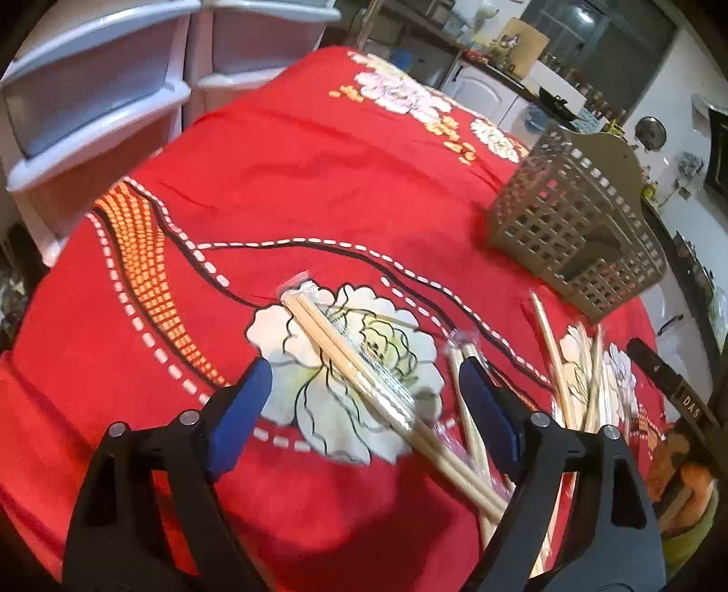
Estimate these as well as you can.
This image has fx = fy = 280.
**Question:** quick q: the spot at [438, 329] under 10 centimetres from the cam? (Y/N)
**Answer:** N

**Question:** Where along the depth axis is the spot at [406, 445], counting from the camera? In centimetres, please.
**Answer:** about 11.3 centimetres

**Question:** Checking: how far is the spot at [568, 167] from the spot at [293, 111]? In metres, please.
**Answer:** about 0.251 metres

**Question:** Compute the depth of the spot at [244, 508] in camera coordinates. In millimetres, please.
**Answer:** about 79 millimetres

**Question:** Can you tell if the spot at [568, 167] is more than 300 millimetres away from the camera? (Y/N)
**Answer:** N

